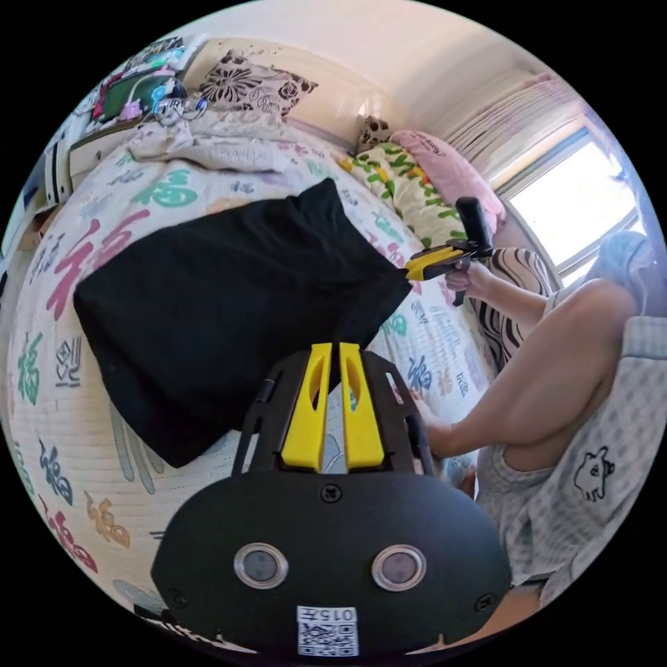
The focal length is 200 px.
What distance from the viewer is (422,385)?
409 millimetres

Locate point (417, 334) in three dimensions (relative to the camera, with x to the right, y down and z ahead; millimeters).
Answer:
(202, -14, 453)

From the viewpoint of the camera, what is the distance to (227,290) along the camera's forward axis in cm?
23.5

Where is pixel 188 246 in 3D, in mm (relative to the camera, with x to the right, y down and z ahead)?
(-219, -138, 220)

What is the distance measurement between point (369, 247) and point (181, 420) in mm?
514

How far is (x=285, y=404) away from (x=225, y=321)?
0.190 m

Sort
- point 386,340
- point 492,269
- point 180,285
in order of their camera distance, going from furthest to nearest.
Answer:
point 492,269, point 386,340, point 180,285

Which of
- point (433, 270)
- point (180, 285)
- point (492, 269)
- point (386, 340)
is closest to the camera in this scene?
point (180, 285)

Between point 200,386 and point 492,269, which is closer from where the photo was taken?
point 200,386

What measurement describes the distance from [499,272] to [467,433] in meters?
0.842

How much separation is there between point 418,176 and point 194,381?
1278 millimetres

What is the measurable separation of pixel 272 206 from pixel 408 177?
36.38 inches

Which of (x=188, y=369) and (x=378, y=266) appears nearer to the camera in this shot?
(x=188, y=369)

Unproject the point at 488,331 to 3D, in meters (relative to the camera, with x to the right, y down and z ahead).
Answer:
(0.834, -0.049, 0.867)

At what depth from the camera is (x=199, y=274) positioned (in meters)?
0.219

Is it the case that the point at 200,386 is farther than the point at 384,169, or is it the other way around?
the point at 384,169

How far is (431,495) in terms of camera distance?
4.2 cm

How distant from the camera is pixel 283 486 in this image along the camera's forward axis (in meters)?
0.047

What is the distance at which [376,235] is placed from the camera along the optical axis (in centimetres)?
55.4

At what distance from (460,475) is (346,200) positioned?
910 millimetres

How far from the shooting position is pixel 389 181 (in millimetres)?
791

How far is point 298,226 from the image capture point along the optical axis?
344 millimetres

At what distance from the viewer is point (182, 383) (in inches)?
6.60
